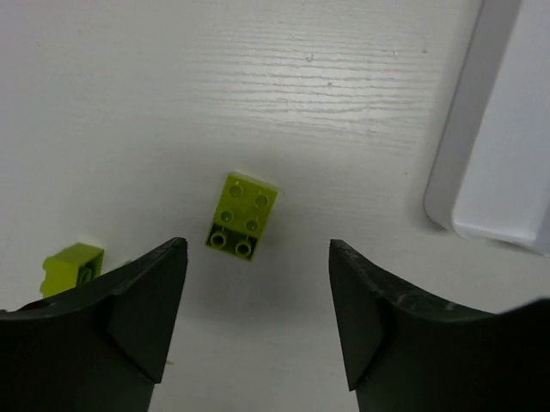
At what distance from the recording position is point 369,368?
88 mm

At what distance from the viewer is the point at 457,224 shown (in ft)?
0.710

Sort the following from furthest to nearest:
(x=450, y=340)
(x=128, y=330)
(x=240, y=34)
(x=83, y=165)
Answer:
(x=83, y=165)
(x=240, y=34)
(x=128, y=330)
(x=450, y=340)

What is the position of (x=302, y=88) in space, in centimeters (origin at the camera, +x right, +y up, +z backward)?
(2.0, 7.3, -20.5)

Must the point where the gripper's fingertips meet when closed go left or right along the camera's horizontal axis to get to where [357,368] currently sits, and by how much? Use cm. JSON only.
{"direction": "right", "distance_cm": 3.2}

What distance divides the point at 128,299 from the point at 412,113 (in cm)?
19.0

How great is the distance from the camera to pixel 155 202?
22.3 cm

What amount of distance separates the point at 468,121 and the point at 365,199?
7.2 centimetres

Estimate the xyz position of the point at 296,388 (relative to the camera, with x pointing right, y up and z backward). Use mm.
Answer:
(21, -134, -250)

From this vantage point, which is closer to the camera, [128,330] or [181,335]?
[128,330]

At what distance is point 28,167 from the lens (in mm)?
221

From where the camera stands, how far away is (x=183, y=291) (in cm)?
23.6

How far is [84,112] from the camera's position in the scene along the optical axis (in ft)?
0.696

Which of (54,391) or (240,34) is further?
(240,34)

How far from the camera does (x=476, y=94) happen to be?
0.187m

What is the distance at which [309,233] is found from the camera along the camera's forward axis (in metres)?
0.224

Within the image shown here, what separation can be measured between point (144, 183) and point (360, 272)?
16.5 cm

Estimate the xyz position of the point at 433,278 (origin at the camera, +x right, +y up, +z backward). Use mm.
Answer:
(112, -47, -228)

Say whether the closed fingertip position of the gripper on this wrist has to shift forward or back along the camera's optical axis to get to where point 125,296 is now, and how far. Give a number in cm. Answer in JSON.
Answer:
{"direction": "back", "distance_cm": 6.2}

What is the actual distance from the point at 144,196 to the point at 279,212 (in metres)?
0.090

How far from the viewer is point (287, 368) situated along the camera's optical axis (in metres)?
0.247

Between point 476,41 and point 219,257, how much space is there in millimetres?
204

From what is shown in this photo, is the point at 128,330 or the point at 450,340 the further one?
the point at 128,330

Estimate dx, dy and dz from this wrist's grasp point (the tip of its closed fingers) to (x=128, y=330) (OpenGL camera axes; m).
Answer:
(-0.032, -0.016, 0.060)

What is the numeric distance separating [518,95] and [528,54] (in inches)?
0.90

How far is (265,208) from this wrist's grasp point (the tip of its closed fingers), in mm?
54

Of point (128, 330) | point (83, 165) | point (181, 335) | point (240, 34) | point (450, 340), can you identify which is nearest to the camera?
point (450, 340)
